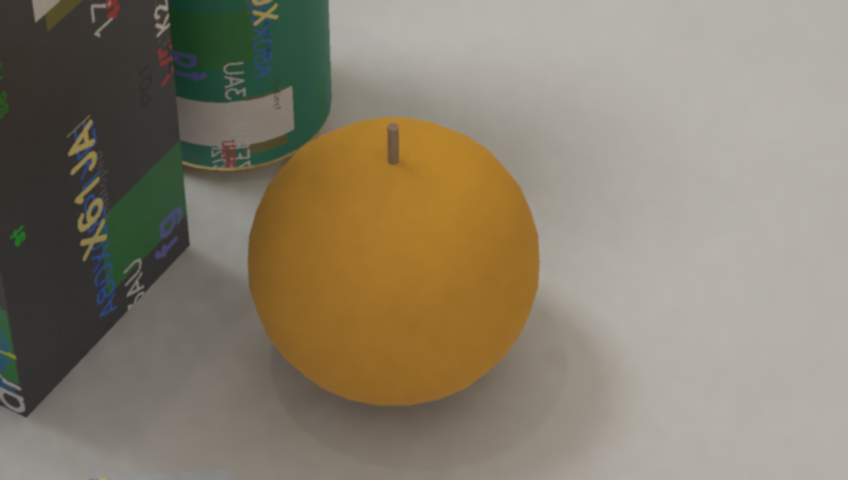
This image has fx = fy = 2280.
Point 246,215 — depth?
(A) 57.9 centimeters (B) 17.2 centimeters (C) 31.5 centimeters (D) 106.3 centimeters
(A) 57.9 centimeters
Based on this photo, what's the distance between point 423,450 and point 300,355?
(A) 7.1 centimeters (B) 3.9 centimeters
(B) 3.9 centimeters
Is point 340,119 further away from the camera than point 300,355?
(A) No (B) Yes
(B) Yes
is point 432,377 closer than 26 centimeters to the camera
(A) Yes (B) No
(B) No
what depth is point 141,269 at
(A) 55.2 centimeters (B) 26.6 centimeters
(A) 55.2 centimeters
